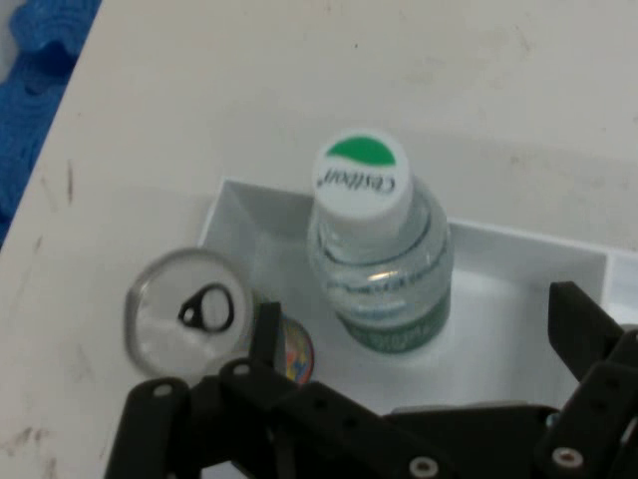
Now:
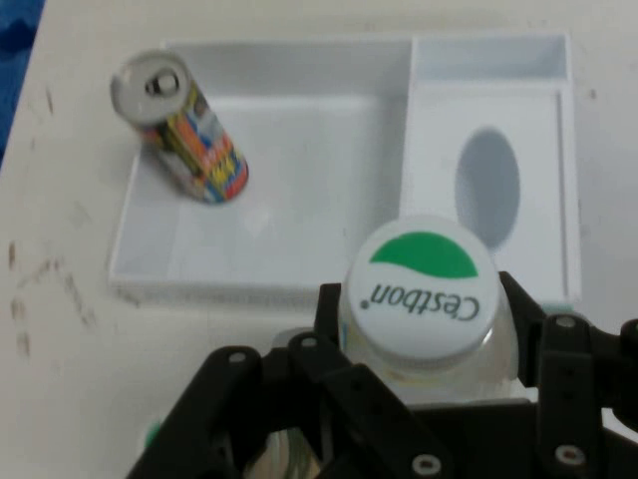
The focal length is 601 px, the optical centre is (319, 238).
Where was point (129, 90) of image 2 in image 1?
[152, 312]
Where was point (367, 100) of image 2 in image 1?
[503, 285]
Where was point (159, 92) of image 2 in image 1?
[201, 324]
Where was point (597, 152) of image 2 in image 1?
out of view
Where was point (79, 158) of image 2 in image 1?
[93, 278]
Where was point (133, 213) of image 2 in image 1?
hidden
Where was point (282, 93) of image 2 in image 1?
hidden
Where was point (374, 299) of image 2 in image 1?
moved
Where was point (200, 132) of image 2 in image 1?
hidden
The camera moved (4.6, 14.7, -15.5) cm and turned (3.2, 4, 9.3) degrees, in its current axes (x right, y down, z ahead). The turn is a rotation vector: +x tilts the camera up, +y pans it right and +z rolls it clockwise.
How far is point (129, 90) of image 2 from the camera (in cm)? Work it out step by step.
Match in image 1: (152, 312)
Lens distortion: small
Without the rotation = (152, 312) rotated by (-3.2, -4, -9.3) degrees = (122, 379)
Parallax in y = 379 - 90 = 289 px
Pixels from centre = 379 - 238 = 141 px
Depth = (focal length * move down - pixels from centre * move ahead) / parallax = (601 * 14.7 - 141 * (-15.5)) / 289 = (8834.7 - (-2185.5)) / 289 = 11020.2 / 289 = 38.1 cm
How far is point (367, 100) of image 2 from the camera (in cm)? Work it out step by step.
Match in image 1: (503, 285)
Lens distortion: small
Without the rotation = (503, 285) rotated by (-3.2, -4, -9.3) degrees = (467, 291)
Parallax in y = 291 - 100 = 191 px
Pixels from centre = 291 - 238 = 53 px
Depth = (focal length * move down - pixels from centre * move ahead) / parallax = (601 * 14.7 - 53 * (-15.5)) / 191 = (8834.7 - (-821.5)) / 191 = 9656.2 / 191 = 50.6 cm
